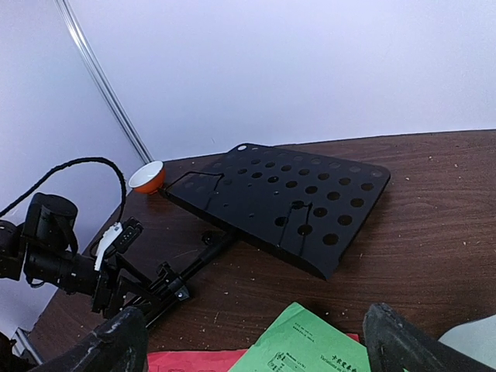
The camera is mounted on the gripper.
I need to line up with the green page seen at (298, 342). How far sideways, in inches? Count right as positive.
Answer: 2.2
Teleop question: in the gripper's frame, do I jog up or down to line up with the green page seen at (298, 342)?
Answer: down
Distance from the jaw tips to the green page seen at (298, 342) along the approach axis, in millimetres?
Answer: 120
